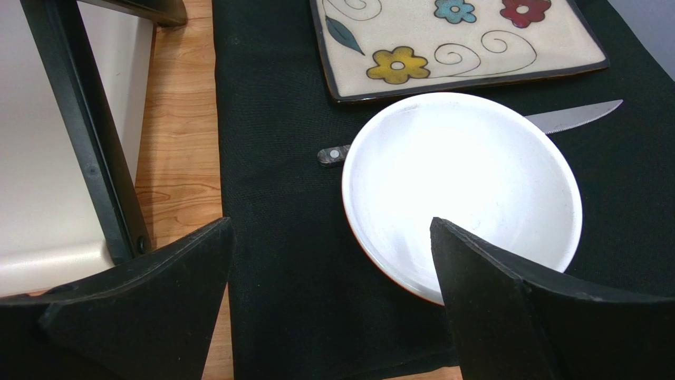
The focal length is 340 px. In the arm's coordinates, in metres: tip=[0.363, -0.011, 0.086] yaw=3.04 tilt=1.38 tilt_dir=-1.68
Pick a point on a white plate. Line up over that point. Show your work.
White plate: pixel (453, 160)
Where the gripper would land: (333, 265)
Offset right in the image ≈ 0.074 m
Offset up in the image ≈ 0.056 m
Image right, in the arm's axes = (cos(yaw), sin(yaw)) = (cos(3.04), sin(3.04)) = (-0.995, 0.101)
Image up, in the arm's axes = (-sin(yaw), cos(yaw)) = (-0.101, -0.995)
Move = offset right × image right + offset up × image up = 0.074 × (-0.995, 0.101) + 0.056 × (-0.101, -0.995) = (-0.079, -0.048) m
New position = tip + move = (0.363, -0.011) + (-0.079, -0.048) = (0.284, -0.059) m
Length of the move = √((-0.079)² + (-0.048)²) = 0.092 m
Lined up before the move (within 0.02 m)? 0.092 ≥ 0.02, so no
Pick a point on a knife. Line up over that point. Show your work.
Knife: pixel (554, 122)
Where the gripper would land: (333, 265)
Offset right in the image ≈ 0.164 m
Offset up in the image ≈ 0.105 m
Image right, in the arm's axes = (cos(yaw), sin(yaw)) = (cos(3.04), sin(3.04)) = (-0.995, 0.101)
Image up, in the arm's axes = (-sin(yaw), cos(yaw)) = (-0.101, -0.995)
Move = offset right × image right + offset up × image up = 0.164 × (-0.995, 0.101) + 0.105 × (-0.101, -0.995) = (-0.174, -0.088) m
New position = tip + move = (0.363, -0.011) + (-0.174, -0.088) = (0.189, -0.099) m
Length of the move = √((-0.174)² + (-0.088)²) = 0.195 m
Lined up before the move (within 0.02 m)? 0.195 ≥ 0.02, so no
